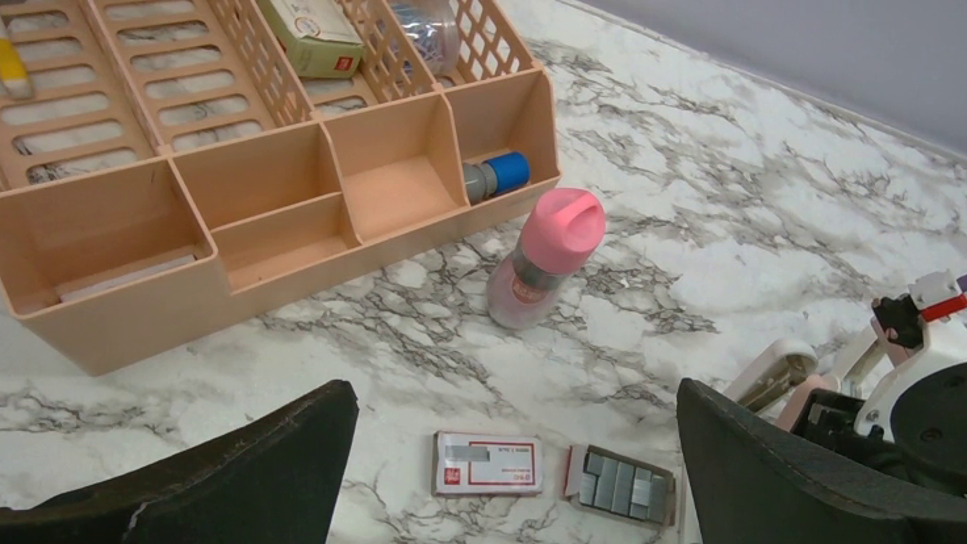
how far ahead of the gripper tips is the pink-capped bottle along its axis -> 15.3 cm
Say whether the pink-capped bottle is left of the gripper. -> nope
